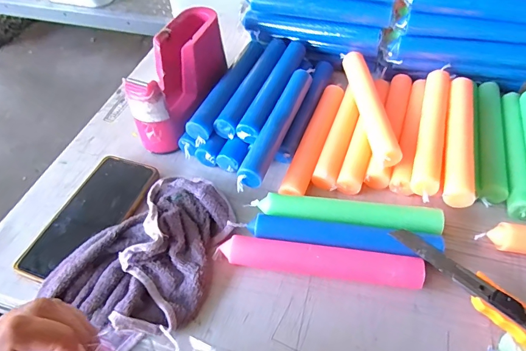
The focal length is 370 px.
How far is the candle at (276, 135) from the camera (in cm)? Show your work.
Endpoints: (303, 69), (241, 191)
Real size ≈ 16.7 cm
Size in pixels = √((303 − 241)² + (191 − 69)²) = 137 px
Depth = focal length × real size ÷ size in pixels = 370 × 16.7 ÷ 137 = 45.1 cm
